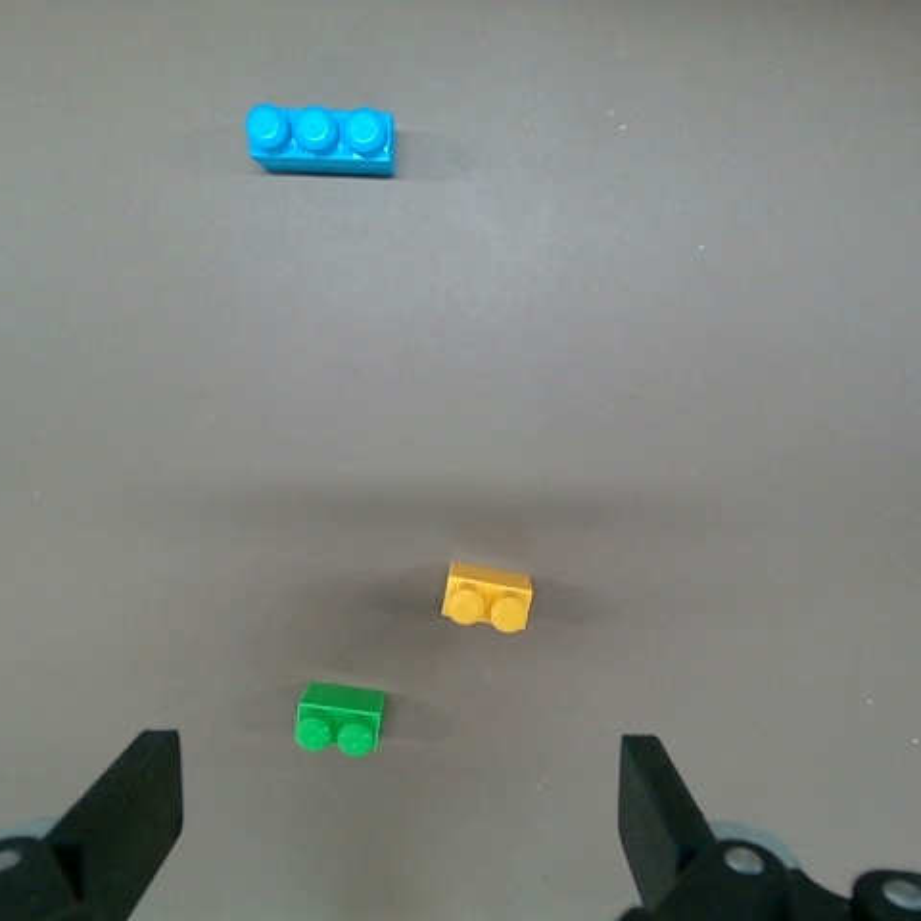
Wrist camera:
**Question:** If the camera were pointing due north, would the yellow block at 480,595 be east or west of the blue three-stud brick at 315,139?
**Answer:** east

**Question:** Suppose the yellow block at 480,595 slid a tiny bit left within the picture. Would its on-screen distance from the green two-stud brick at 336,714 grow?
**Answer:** no

